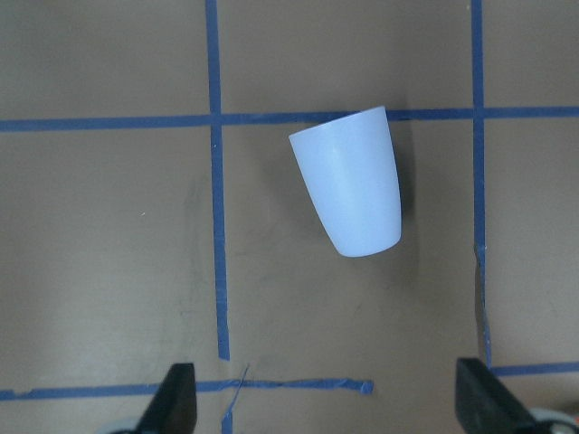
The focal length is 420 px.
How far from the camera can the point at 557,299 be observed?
394 millimetres

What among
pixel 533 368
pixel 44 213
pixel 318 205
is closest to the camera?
pixel 318 205

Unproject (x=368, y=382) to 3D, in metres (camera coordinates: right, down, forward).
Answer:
(0.072, 0.153, 0.390)

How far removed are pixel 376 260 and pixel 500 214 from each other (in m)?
0.123

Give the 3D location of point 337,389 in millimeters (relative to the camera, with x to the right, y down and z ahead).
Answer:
(44, 158, 389)

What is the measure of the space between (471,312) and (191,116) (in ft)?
1.029

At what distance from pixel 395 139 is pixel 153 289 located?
258 mm

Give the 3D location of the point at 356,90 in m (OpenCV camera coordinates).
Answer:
(0.060, -0.115, 0.378)

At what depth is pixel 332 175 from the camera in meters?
0.323

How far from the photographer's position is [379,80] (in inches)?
14.91

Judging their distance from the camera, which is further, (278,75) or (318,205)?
(278,75)

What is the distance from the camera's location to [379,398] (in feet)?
1.282

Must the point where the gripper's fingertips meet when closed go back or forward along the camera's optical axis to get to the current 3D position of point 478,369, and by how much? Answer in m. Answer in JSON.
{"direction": "back", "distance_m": 0.027}

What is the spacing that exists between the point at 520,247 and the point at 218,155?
29.2 cm

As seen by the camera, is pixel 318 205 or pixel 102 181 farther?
pixel 102 181

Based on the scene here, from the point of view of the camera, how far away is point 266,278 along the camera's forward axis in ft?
1.255

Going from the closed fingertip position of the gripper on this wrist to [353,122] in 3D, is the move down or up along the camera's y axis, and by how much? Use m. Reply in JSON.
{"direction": "up", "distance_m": 0.128}

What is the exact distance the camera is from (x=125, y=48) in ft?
1.207

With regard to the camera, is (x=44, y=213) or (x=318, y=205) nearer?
(x=318, y=205)

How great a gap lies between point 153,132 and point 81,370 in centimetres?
22.4

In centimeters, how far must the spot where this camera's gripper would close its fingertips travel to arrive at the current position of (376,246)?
18.8

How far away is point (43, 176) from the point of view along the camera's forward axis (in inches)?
14.57

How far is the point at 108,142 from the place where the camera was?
0.371 meters

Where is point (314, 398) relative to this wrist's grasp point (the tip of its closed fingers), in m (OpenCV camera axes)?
(0.010, 0.109, 0.228)

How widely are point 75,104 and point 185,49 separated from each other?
108 millimetres

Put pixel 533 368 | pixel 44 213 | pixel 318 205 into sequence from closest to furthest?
pixel 318 205 → pixel 44 213 → pixel 533 368

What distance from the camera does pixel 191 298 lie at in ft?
1.248
